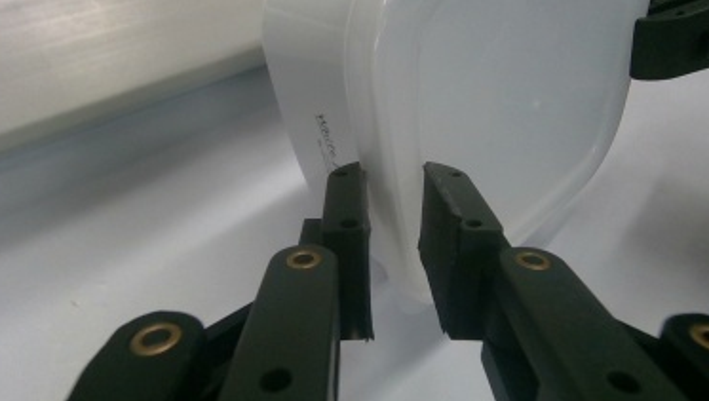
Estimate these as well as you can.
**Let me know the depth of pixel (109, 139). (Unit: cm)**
18.2cm

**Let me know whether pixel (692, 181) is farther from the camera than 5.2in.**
Yes

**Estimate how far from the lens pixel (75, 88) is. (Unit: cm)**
17.5cm

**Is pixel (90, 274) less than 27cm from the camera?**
Yes

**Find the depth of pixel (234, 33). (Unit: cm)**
21.7cm

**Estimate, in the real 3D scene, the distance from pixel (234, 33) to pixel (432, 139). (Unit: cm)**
14.7cm

